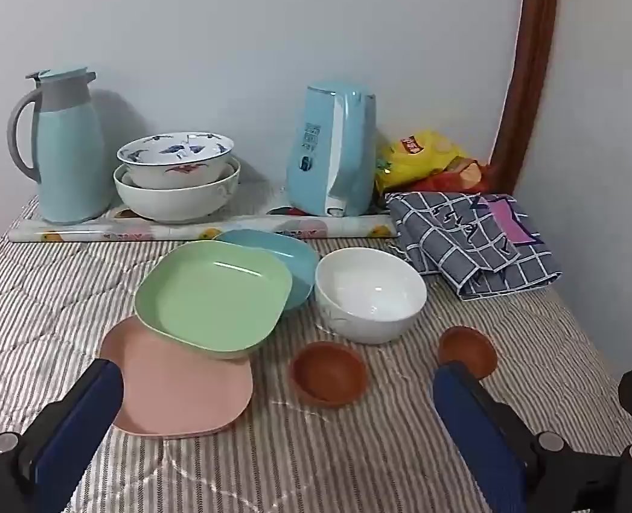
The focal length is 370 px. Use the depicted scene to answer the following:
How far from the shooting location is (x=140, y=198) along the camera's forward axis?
1.487 feet

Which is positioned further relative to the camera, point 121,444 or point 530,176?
point 530,176

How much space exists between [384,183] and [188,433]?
50.0 cm

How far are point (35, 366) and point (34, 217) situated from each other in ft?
1.080

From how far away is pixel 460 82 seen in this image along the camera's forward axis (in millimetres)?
662

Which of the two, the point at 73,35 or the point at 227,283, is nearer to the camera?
the point at 227,283

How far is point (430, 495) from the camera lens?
26.3 cm

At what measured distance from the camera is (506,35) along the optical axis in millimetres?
613

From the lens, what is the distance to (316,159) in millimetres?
539

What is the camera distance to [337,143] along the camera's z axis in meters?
0.511

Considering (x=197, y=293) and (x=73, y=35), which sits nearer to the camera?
(x=197, y=293)

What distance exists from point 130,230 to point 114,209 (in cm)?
10.9

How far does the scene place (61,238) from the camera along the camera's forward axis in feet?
1.475

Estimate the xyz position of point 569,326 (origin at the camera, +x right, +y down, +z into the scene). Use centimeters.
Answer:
(39.5, 10.5, 46.9)

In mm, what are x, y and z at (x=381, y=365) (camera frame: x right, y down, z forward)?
(71, 115, 379)

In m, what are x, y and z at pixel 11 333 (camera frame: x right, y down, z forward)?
(-0.348, 0.090, 0.315)

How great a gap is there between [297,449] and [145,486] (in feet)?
0.437

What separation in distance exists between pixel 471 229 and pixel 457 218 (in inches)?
1.09

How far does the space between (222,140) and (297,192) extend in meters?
0.151

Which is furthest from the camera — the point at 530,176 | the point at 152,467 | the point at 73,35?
the point at 530,176

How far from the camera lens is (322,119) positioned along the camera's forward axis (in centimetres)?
51.7

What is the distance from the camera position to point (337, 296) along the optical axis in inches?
16.84

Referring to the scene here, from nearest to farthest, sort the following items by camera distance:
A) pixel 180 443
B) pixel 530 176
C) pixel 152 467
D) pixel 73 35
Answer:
1. pixel 152 467
2. pixel 180 443
3. pixel 73 35
4. pixel 530 176
